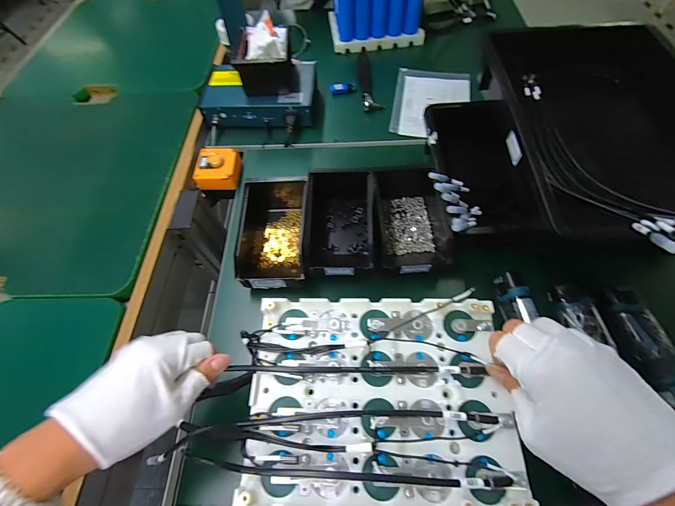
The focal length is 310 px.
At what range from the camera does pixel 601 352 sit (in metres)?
0.23

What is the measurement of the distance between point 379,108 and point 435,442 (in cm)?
64.8

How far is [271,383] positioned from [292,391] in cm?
2.1

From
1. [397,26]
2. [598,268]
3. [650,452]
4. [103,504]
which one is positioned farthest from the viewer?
[397,26]

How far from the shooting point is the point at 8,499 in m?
0.20

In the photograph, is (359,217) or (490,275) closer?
(490,275)

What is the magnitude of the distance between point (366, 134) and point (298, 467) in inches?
23.47

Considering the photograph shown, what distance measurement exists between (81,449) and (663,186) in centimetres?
82.0

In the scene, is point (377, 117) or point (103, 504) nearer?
point (103, 504)

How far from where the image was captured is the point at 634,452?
0.618 ft

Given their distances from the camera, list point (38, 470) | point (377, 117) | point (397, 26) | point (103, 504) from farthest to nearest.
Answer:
point (397, 26)
point (377, 117)
point (103, 504)
point (38, 470)

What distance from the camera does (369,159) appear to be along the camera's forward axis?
0.63m

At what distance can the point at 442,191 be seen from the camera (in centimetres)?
45.4

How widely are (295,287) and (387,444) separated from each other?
0.27 m

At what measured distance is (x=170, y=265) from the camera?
54.3cm

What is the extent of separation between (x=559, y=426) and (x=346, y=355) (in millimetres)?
171

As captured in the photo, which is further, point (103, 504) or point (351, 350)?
point (103, 504)

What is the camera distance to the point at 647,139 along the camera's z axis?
53.5cm

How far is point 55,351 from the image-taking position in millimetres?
627

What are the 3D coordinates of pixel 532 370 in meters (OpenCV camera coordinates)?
(0.142, 0.085, 0.228)

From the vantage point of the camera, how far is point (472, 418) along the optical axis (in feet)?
0.89

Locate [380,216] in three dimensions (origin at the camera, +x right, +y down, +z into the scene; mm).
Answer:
(63, -53, 463)

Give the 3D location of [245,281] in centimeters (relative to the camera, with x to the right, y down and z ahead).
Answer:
(-13.8, 4.2, 46.7)
